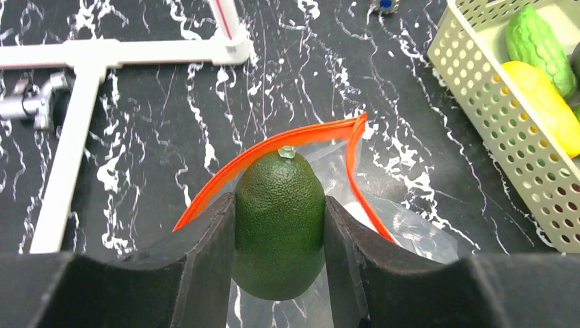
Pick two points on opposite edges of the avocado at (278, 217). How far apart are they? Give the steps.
True span ≈ 7.3 cm
Opposite edges: (276, 300), (281, 150)
Span in pixels = √((281 - 276)² + (300 - 150)²) = 150 px
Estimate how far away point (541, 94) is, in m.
0.297
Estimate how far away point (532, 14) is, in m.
0.335
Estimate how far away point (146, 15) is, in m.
0.428
